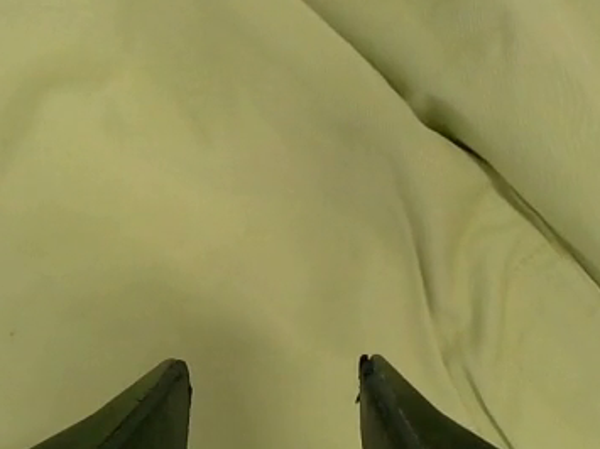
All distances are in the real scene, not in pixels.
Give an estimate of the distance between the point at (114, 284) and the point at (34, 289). approximately 30 mm
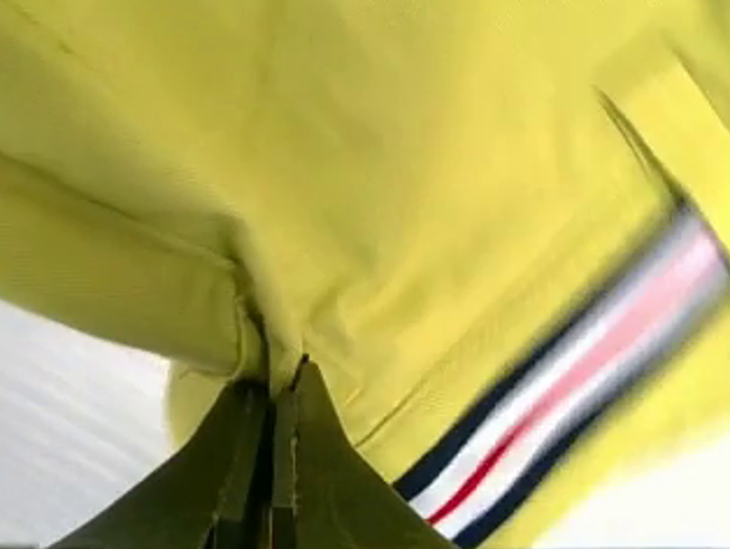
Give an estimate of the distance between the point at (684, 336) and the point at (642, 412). approximately 17 mm
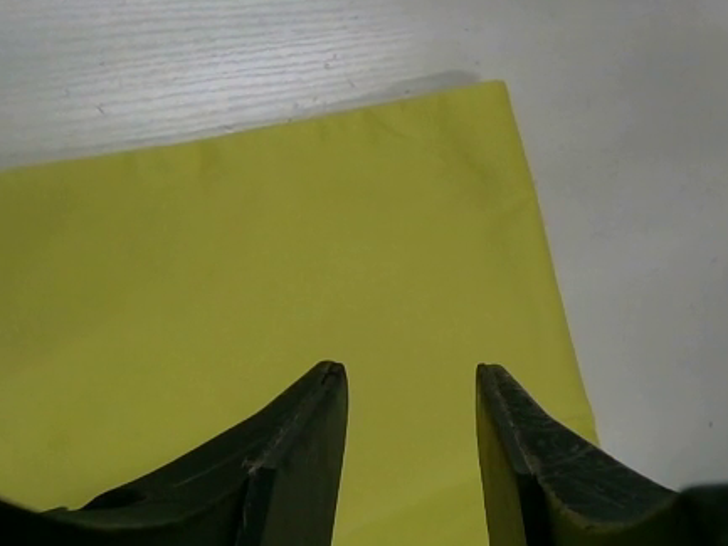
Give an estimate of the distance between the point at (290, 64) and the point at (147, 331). approximately 135 mm
